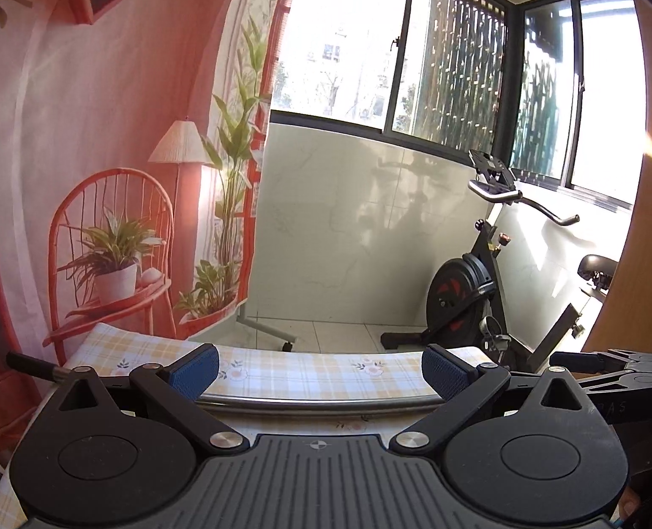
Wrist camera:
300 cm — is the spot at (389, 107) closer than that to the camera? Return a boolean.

true

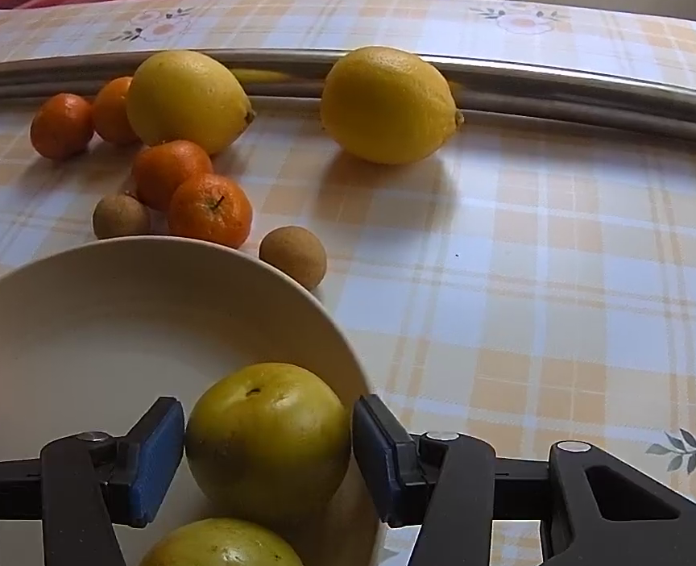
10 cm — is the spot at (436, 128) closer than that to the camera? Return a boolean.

false

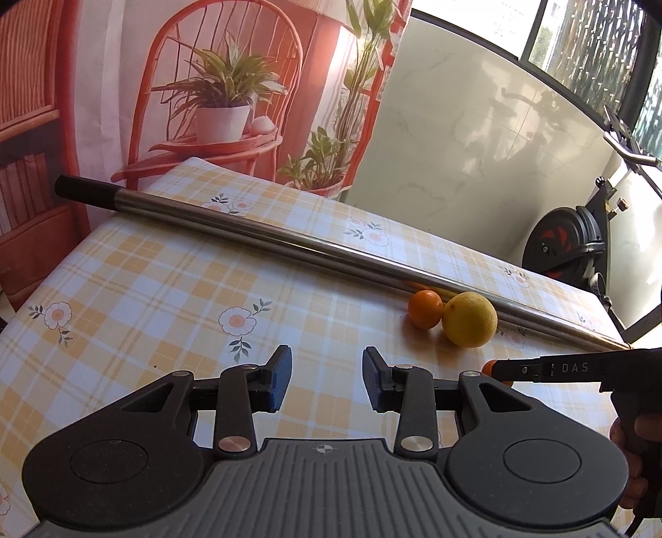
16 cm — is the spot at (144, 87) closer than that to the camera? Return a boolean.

false

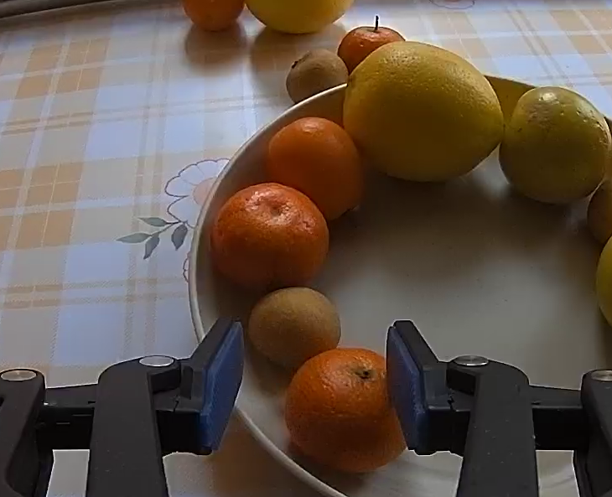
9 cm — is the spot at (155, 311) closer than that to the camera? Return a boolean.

false

